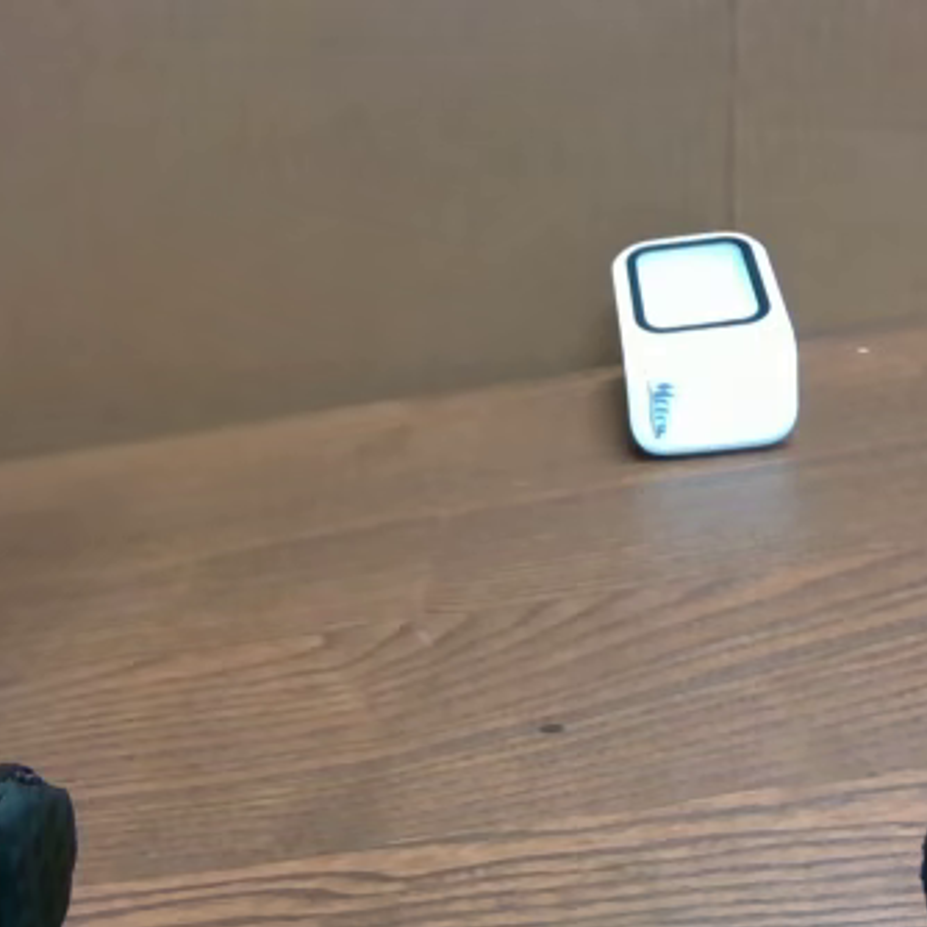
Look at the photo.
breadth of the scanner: 0.09 m
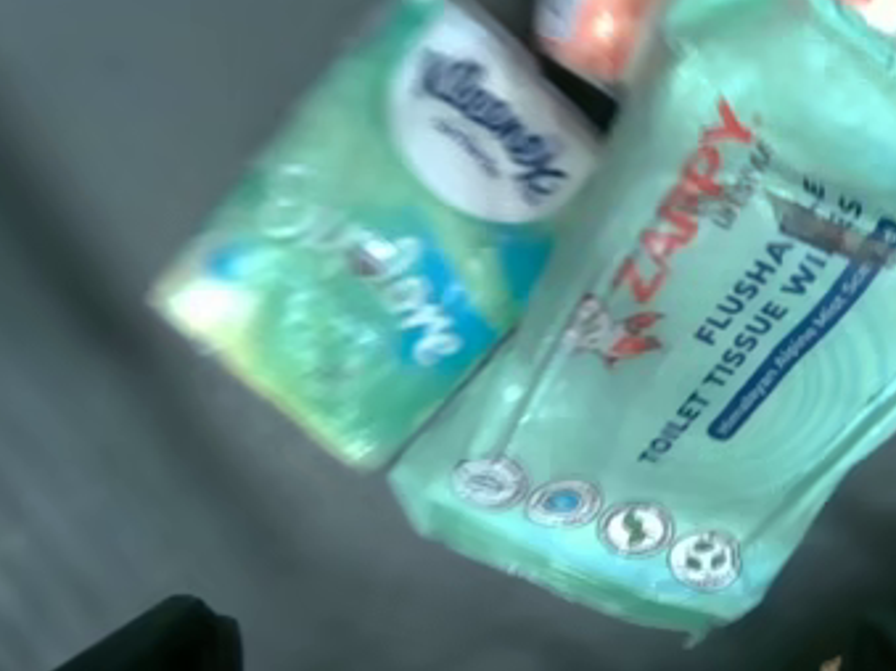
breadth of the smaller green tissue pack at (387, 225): 0.05 m
